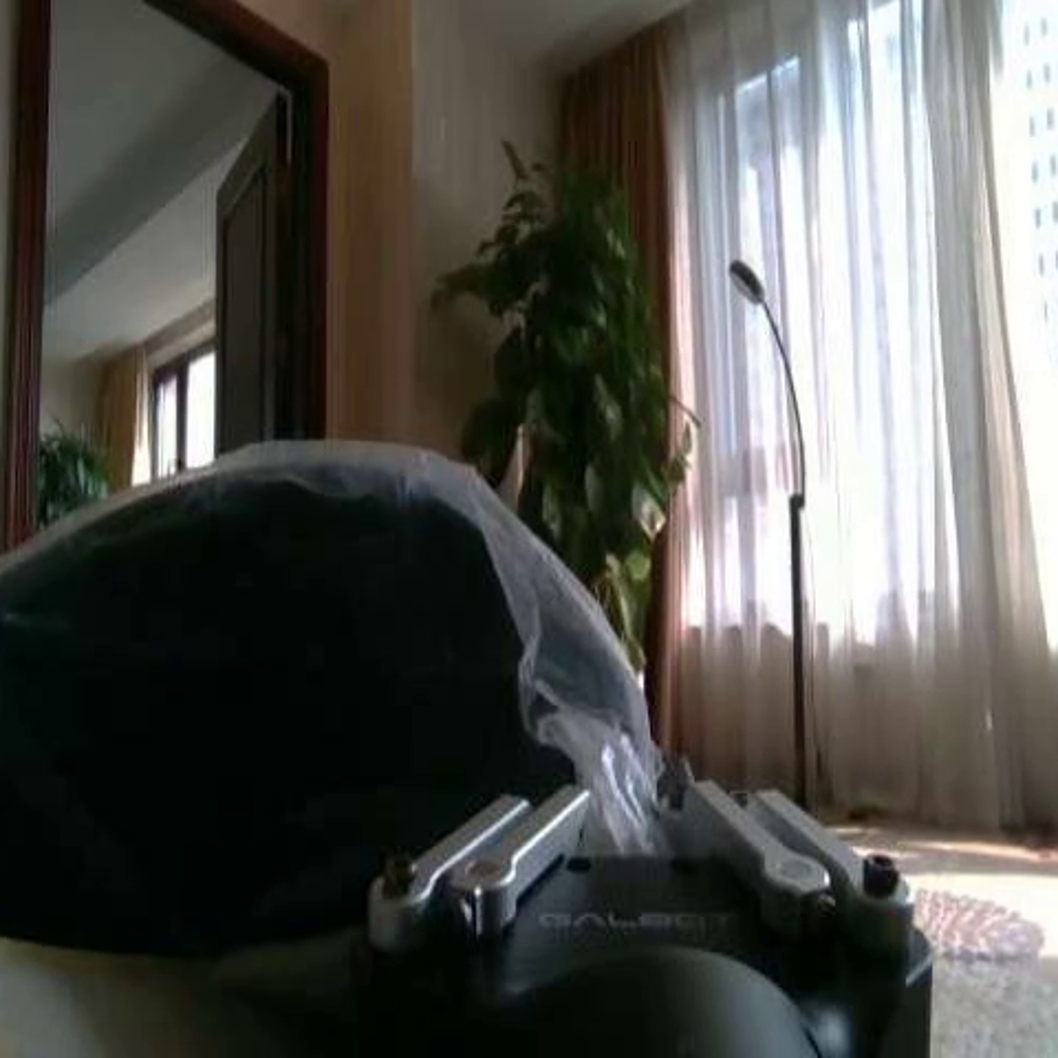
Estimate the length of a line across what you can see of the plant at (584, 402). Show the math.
Actual size: about 63.9 cm
Endpoints: (463, 438), (662, 379)
Apparent size = sqrt((662 - 463)^2 + (438 - 379)^2) = 208 px
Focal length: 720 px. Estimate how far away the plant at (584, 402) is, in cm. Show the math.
Distance = focal length * actual size / apparent size = 720 * 63.9 / 208 = 221.2 cm
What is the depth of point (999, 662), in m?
2.101
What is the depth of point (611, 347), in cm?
222.7
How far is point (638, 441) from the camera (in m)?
2.239
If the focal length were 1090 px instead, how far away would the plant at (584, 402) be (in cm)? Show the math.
Distance = focal length * actual size / apparent size = 1090 * 63.9 / 208 = 334.9 cm
